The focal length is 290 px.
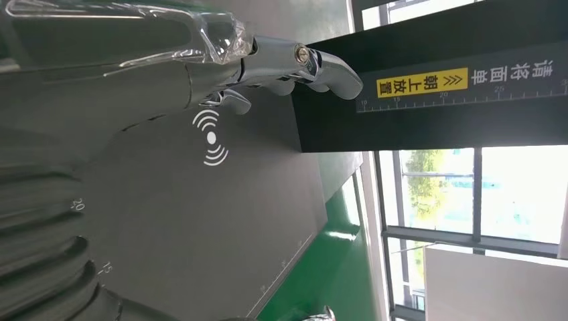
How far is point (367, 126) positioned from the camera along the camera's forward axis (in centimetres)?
36.8

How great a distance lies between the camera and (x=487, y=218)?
2951 mm

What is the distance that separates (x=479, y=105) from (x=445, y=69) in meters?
0.051

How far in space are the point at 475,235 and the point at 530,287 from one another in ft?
1.967

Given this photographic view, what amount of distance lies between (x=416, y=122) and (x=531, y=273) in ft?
10.924

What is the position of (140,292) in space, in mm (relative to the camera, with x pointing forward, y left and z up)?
(201, 102, -91)

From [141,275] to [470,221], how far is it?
355.8cm

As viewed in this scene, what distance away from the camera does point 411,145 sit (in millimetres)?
347

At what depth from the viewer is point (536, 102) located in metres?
0.271

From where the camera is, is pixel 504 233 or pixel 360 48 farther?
pixel 504 233

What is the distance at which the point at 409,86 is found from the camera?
32.5cm

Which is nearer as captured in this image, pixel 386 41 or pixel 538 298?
pixel 386 41

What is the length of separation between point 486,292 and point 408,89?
3459 mm

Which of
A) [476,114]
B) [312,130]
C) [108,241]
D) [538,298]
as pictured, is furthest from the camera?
[538,298]

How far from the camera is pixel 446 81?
30.4 cm

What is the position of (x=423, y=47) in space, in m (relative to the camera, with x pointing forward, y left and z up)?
(0.304, -0.146, 0.123)

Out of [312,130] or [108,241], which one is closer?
[108,241]

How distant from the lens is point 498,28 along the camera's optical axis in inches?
10.50

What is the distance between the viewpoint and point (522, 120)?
281mm

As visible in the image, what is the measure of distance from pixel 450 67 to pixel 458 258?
333.7 centimetres

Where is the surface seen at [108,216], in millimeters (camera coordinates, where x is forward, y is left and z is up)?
(183, 114, -34)

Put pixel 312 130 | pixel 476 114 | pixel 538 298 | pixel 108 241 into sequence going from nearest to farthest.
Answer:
1. pixel 108 241
2. pixel 476 114
3. pixel 312 130
4. pixel 538 298

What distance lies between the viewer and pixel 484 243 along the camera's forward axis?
2.964m
